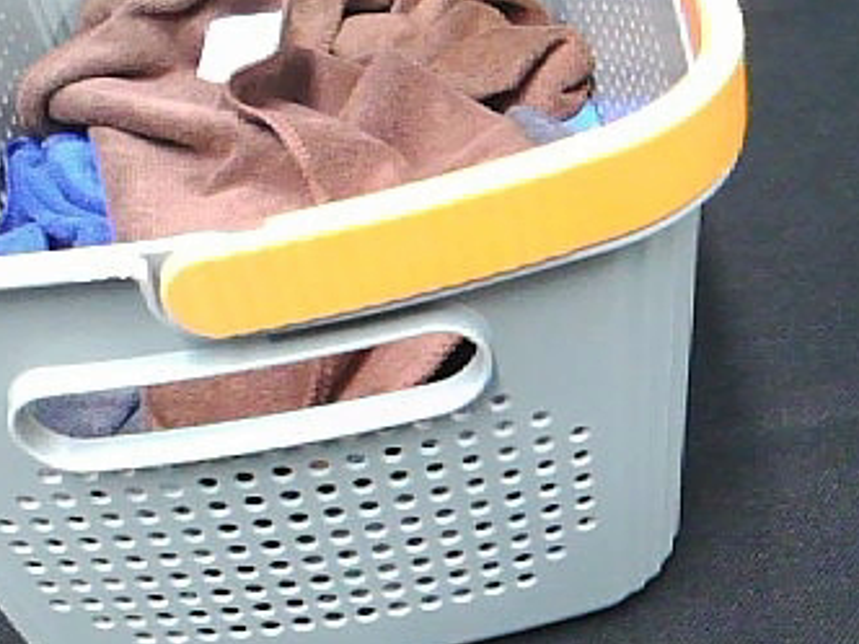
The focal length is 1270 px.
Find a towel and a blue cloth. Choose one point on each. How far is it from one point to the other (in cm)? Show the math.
Towel: at (397, 73), depth ≈ 51.4 cm
Blue cloth: at (55, 195), depth ≈ 49.7 cm
Gap across the image ≈ 14.2 cm
Depth gap = 51.4 - 49.7 = 1.7 cm
Distance = sqrt(gap across the image^2 + depth gap^2) = sqrt(14.2^2 + 1.7^2) = 14.3 cm
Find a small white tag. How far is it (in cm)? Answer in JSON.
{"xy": [241, 40], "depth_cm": 48.9}
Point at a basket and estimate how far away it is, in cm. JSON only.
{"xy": [492, 500], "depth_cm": 36.5}
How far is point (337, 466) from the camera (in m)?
0.34
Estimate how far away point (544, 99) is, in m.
0.53
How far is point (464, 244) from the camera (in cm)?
28.0
